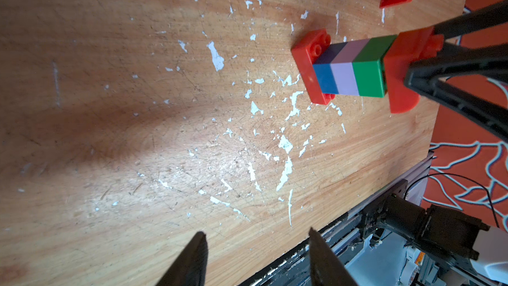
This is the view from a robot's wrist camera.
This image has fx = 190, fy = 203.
The lilac brick @ (342, 62) is positioned to the gripper's right.
For pointing at the lilac brick @ (342, 62), the required shift in the wrist image is up.
The lilac brick @ (342, 62) is at a depth of 15.5 cm.
